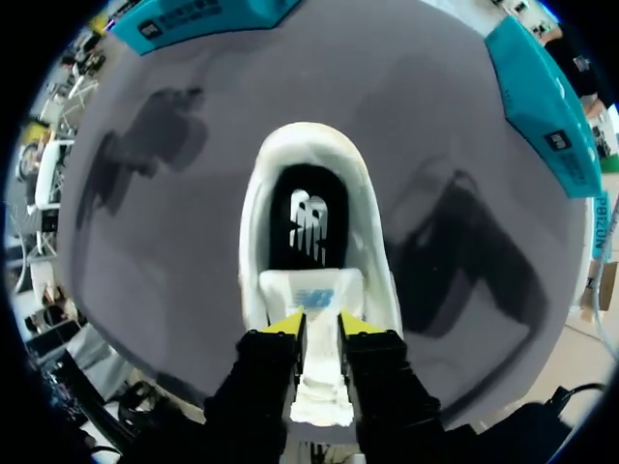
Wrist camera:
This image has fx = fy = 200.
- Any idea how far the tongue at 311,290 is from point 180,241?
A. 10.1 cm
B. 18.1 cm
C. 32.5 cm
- B
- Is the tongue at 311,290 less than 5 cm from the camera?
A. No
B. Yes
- A
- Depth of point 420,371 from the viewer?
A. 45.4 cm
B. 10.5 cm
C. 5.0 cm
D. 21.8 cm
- D
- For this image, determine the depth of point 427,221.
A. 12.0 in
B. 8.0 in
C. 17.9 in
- B
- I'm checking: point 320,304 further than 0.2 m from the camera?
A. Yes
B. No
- B
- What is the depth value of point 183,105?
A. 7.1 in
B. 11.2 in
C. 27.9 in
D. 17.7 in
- A
